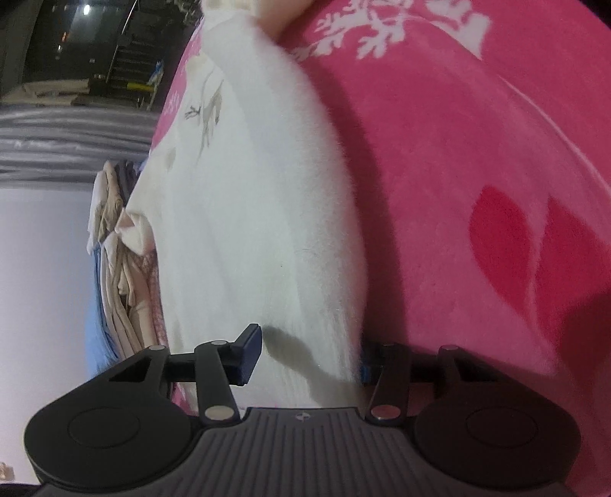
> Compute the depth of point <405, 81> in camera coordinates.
roughly 11.9 centimetres
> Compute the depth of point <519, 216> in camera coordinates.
roughly 8.3 centimetres
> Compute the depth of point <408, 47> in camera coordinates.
roughly 11.4 centimetres
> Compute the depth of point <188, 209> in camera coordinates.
roughly 34.0 centimetres
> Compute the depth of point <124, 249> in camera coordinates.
roughly 54.3 centimetres
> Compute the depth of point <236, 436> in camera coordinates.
roughly 5.1 centimetres
